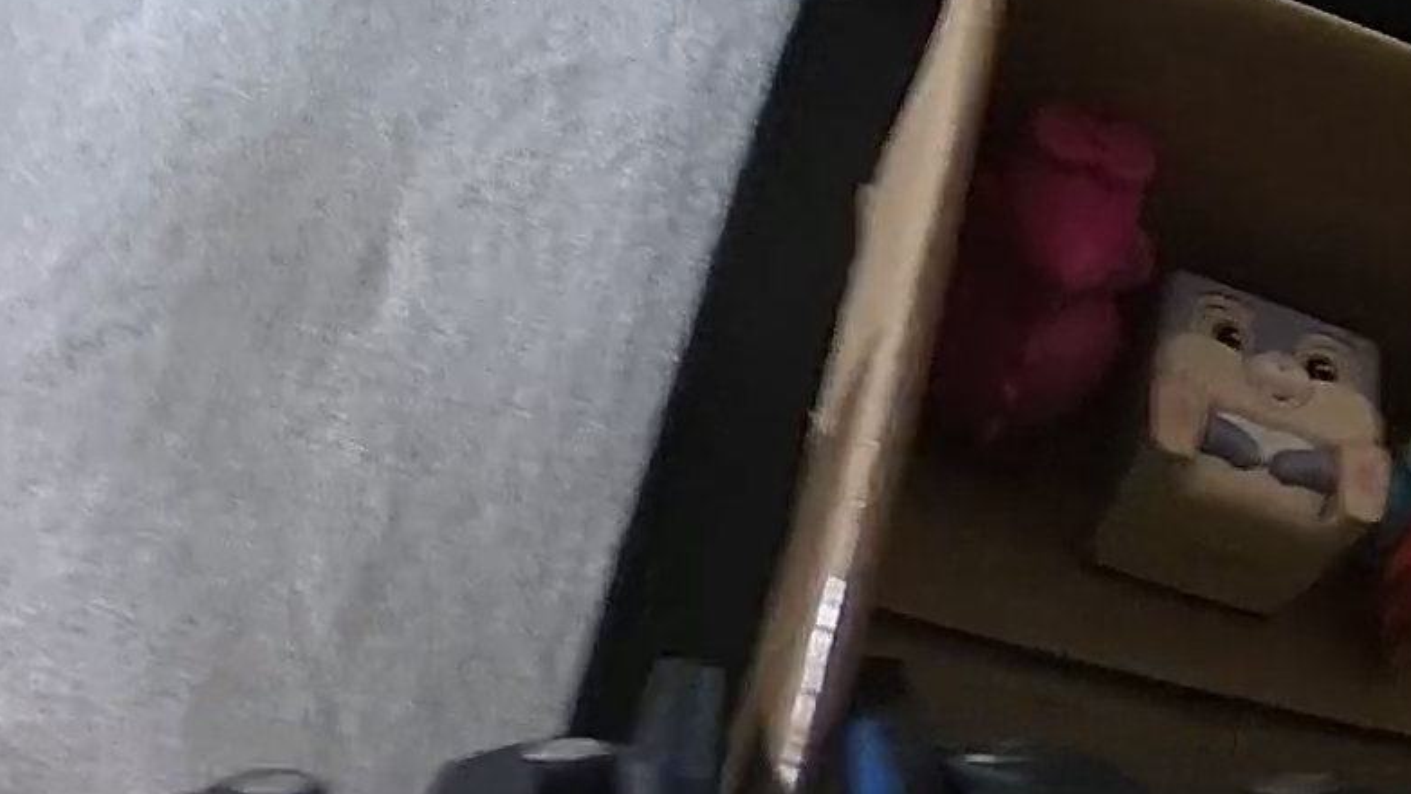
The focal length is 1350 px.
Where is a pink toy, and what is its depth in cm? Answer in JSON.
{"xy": [1056, 246], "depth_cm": 18.9}
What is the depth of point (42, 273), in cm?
24.2
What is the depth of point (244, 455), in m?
0.229
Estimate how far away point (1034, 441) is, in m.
0.234
